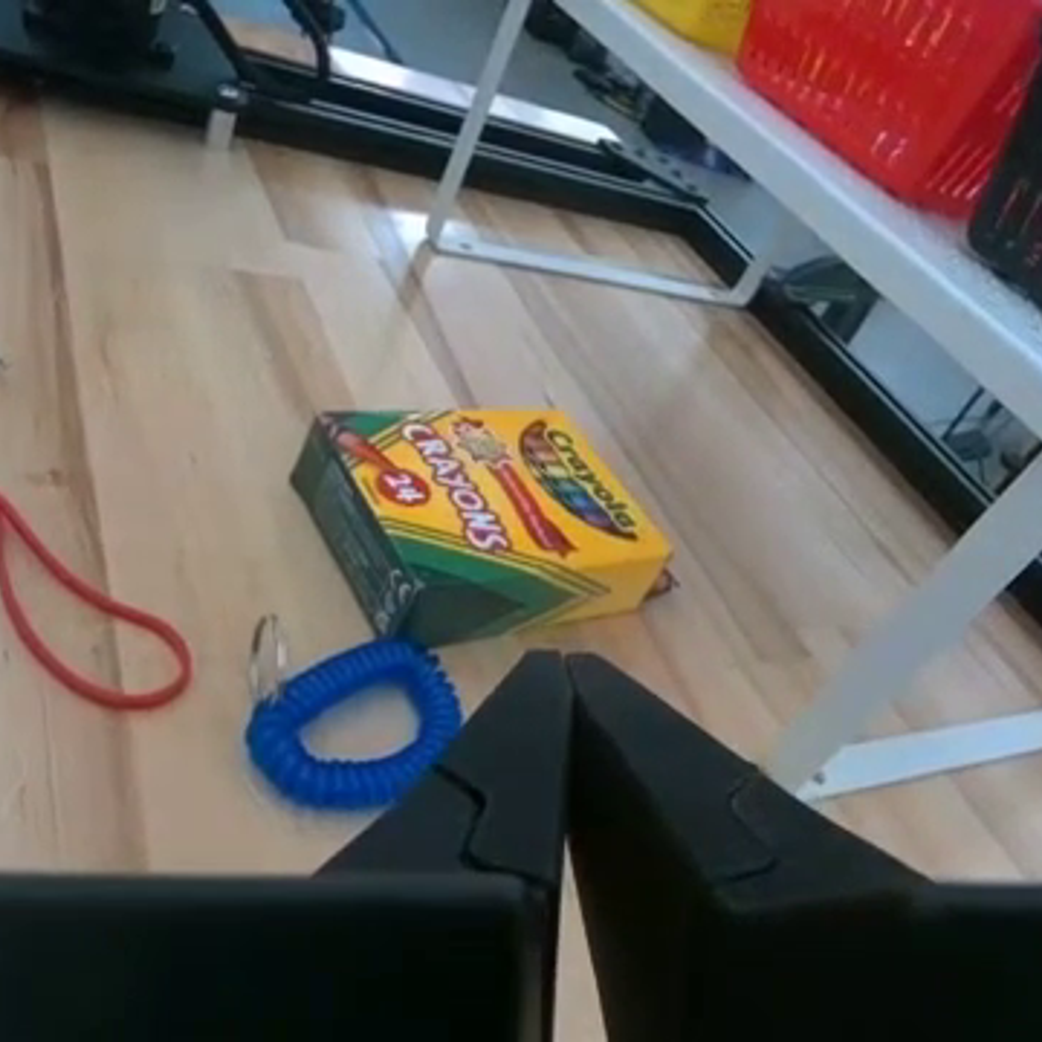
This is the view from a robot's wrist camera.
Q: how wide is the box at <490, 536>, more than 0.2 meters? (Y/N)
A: N
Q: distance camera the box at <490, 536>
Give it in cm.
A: 26.5 centimeters
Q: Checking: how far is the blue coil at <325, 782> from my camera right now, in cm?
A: 21.2 centimeters
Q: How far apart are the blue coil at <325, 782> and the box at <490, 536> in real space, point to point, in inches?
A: 3.4 inches
